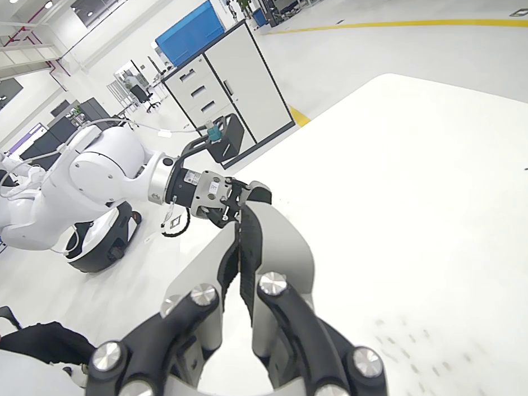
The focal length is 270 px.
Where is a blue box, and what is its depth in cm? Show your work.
Position in the image: (197, 29)
Edge pixels: (165, 54), (217, 15)
Apparent size = √((217 − 165)² + (54 − 15)²) = 65 px
Actual size ≈ 41.8 cm
Distance = focal length × actual size / apparent size = 270 × 41.8 / 65 = 173.6 cm
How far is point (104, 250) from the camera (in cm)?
227.9
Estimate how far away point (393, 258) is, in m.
0.30
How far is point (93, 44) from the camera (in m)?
5.67
